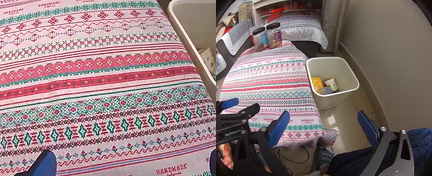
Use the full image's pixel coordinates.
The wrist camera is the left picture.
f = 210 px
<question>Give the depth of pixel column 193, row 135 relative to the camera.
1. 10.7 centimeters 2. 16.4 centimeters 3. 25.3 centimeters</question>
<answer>3. 25.3 centimeters</answer>
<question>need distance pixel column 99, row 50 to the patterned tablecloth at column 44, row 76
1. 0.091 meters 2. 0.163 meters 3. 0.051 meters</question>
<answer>1. 0.091 meters</answer>
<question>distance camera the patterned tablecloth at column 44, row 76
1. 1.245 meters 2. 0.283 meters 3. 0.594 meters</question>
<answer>2. 0.283 meters</answer>
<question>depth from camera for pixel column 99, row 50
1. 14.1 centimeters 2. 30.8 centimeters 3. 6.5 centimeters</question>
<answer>2. 30.8 centimeters</answer>
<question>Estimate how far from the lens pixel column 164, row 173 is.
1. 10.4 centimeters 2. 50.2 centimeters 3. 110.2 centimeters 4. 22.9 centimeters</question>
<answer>4. 22.9 centimeters</answer>
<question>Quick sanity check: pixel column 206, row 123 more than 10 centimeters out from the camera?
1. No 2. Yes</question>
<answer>2. Yes</answer>
